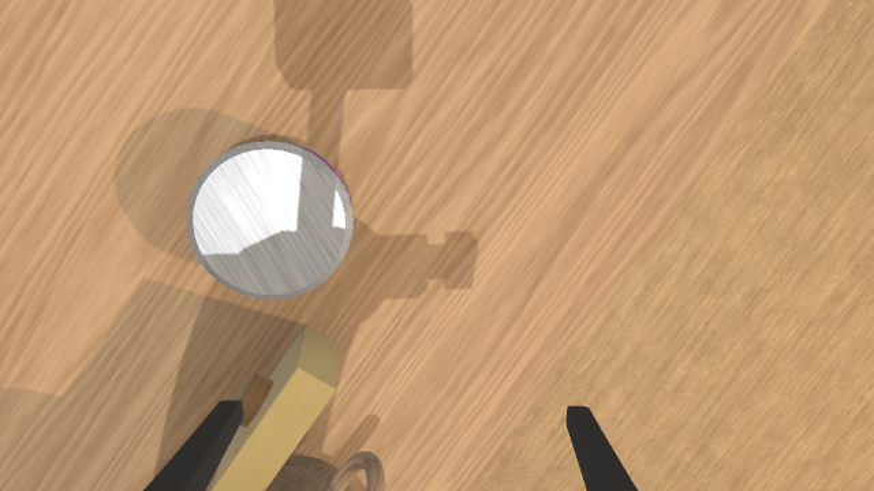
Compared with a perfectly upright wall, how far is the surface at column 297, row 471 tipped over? about 5°
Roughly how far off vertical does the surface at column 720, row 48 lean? about 90°
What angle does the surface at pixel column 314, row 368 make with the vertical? about 1°
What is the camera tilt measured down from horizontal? about 76°
